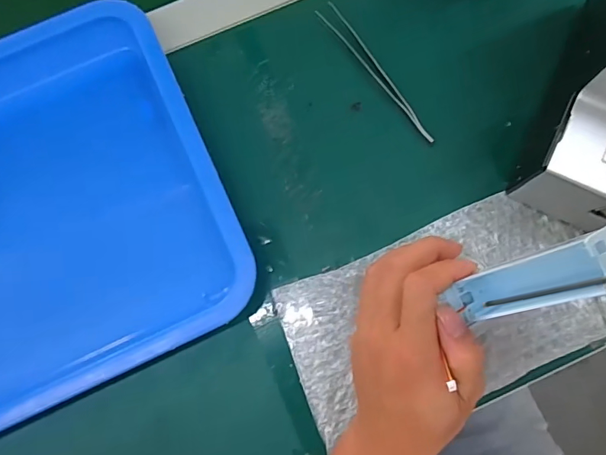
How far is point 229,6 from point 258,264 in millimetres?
220

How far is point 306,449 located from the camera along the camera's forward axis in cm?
32.9

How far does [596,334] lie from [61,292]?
0.444 meters

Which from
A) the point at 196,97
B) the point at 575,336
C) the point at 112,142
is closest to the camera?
the point at 575,336

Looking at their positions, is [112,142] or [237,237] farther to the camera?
[112,142]

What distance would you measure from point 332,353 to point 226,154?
0.171 m

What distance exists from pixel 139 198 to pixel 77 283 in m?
0.095

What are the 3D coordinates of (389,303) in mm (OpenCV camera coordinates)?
(51, 44, 268)

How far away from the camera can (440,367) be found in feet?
0.818

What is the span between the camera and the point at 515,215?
1.102ft

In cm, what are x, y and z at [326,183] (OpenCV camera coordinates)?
(1.9, -3.4, 35.8)

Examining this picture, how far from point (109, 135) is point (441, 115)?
28.7cm

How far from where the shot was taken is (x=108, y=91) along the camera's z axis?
1.337 feet

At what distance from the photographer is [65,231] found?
445 millimetres

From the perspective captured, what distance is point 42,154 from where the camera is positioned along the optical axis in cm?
42.5

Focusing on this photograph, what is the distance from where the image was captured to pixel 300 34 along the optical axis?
380 mm

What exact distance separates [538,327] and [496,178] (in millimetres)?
113

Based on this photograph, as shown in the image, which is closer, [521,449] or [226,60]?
[226,60]

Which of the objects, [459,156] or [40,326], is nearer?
[459,156]

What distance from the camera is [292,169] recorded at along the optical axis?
363mm

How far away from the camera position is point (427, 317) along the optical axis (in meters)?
0.252

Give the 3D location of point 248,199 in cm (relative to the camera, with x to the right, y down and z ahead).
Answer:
(-4.1, -2.2, 36.0)

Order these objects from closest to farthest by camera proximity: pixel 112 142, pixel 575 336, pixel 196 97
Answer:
pixel 575 336, pixel 196 97, pixel 112 142
